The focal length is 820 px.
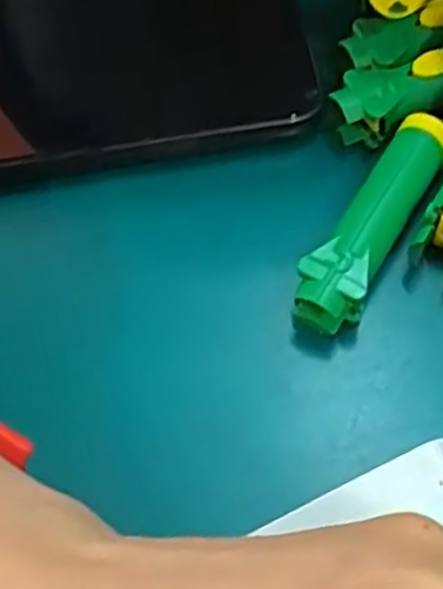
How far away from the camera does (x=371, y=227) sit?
0.851 feet

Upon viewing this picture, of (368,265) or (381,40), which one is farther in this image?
(381,40)

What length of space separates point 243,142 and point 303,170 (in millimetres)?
24

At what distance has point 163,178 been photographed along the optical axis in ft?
0.967

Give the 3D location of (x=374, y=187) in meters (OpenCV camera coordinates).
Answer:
(0.050, -0.035, 0.270)

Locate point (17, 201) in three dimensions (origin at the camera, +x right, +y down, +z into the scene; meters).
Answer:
(-0.071, -0.032, 0.295)

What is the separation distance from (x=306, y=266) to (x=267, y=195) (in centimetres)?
5.6

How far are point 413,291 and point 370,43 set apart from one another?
0.296ft

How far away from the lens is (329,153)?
293 mm

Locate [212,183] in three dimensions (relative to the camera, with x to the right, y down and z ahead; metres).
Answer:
(-0.003, -0.039, 0.296)

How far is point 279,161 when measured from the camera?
0.295m

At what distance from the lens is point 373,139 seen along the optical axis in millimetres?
290

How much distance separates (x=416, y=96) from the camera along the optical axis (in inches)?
11.12

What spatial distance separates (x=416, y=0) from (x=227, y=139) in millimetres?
76

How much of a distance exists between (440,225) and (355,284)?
1.45 inches

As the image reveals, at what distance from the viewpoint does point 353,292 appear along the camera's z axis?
0.245m

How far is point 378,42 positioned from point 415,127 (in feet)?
0.123

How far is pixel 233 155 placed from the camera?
11.49 inches

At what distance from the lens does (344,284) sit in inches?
9.65

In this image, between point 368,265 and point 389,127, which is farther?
point 389,127

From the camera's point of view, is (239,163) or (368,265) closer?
(368,265)
